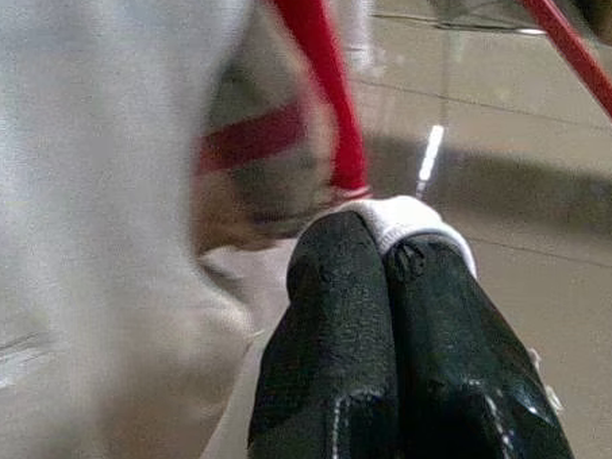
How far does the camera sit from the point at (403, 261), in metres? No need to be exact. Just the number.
0.08
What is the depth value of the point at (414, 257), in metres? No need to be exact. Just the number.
0.08
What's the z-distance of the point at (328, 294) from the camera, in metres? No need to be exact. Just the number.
0.07
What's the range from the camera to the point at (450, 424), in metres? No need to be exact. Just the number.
0.06
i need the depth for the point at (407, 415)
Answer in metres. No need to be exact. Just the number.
0.06
